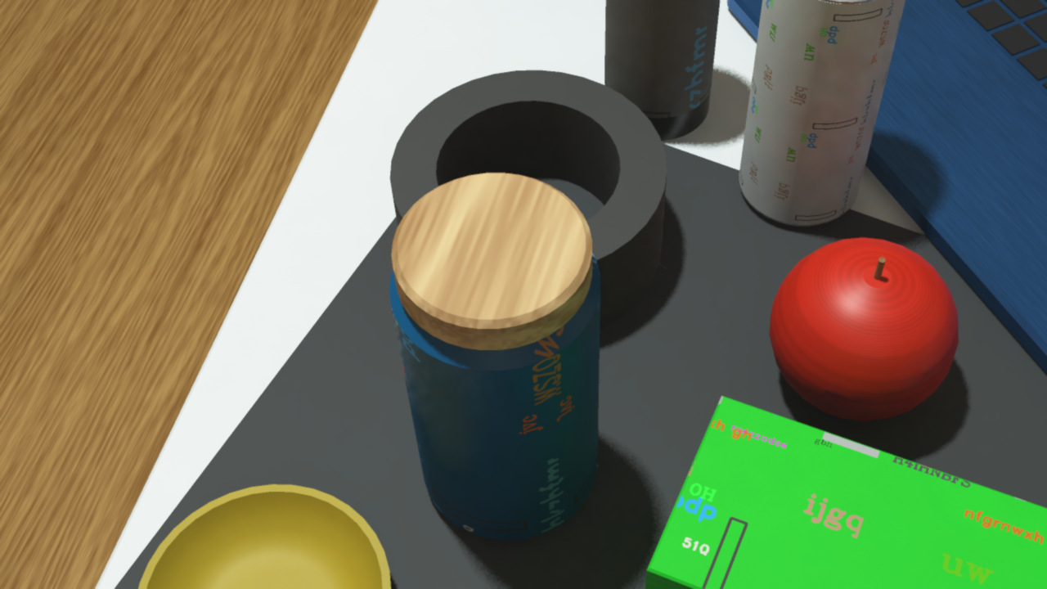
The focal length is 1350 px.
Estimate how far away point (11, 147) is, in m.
1.649
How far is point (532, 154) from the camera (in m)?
0.607
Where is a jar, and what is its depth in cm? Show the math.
Pixel: (500, 351)
Edges: (401, 356), (599, 356)
Apparent size = 599 − 401 = 198 px
Real size ≈ 6.4 cm
Depth = focal length × real size ÷ apparent size = 1350 × 6.4 ÷ 198 = 43.6 cm
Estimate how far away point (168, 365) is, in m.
1.446
